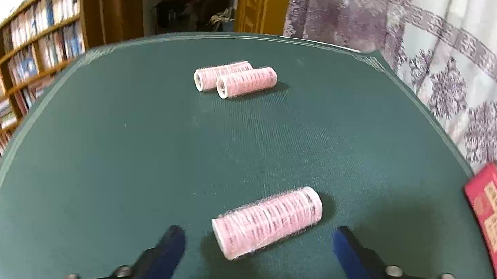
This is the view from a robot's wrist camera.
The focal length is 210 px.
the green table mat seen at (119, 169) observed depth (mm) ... 156
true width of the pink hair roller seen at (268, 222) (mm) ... 29
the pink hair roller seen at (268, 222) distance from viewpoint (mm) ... 125
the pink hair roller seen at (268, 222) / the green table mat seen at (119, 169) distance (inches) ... 5.3
